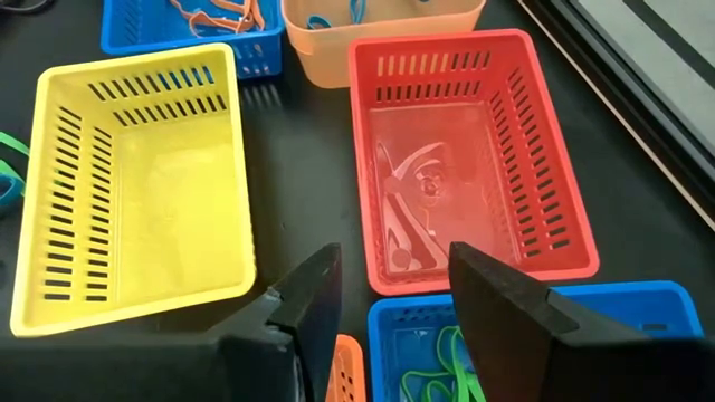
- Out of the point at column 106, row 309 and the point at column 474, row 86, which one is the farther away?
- the point at column 474, row 86
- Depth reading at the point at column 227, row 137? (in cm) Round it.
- about 26 cm
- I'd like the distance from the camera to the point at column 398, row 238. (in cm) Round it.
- about 24 cm
